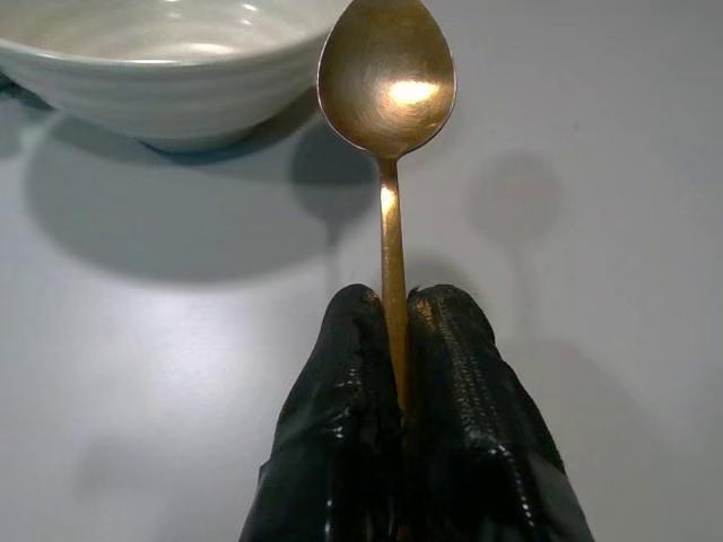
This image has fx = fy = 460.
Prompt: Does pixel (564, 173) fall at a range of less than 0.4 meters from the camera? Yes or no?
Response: yes

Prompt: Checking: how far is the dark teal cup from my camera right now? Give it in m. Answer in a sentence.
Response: This photo doesn't show any dark teal cup.

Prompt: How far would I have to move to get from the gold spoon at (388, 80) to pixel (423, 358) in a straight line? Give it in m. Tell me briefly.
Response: roughly 0.086 meters

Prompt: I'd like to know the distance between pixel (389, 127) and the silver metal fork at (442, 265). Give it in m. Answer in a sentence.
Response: I can't find the silver metal fork in this picture.

